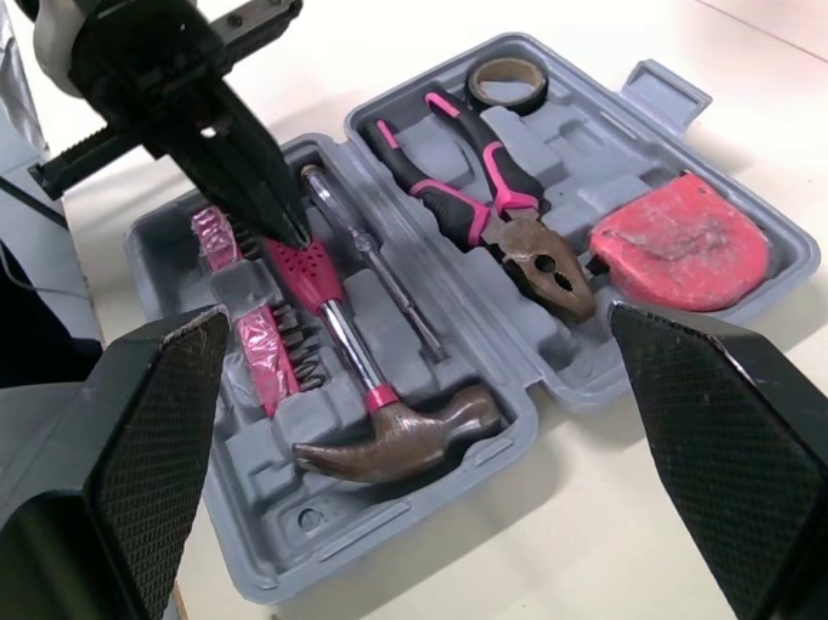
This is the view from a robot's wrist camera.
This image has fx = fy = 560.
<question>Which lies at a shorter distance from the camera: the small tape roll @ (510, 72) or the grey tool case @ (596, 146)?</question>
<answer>the grey tool case</answer>
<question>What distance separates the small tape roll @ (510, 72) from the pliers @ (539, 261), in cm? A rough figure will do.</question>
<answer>about 13 cm</answer>
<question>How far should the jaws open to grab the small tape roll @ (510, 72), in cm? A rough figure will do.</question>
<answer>about 4 cm</answer>
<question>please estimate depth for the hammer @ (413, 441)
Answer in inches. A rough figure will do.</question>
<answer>about 8 in</answer>
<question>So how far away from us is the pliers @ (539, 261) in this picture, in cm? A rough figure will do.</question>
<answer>about 24 cm</answer>
